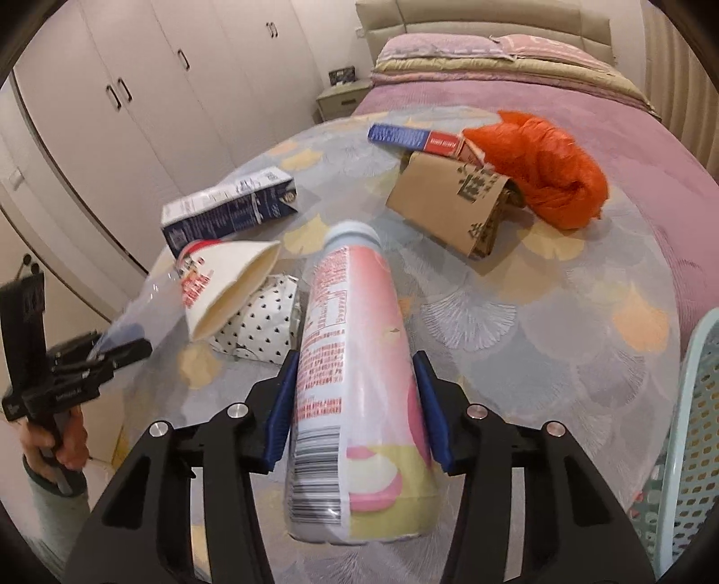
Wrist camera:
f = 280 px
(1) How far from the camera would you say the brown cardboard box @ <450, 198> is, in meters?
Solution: 0.161m
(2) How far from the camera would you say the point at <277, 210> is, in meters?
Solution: 0.249m
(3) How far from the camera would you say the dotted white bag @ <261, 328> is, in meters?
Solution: 0.174m
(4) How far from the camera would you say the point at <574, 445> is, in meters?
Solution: 0.052m
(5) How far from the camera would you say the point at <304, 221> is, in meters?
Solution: 0.250m
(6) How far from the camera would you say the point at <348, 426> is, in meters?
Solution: 0.077m
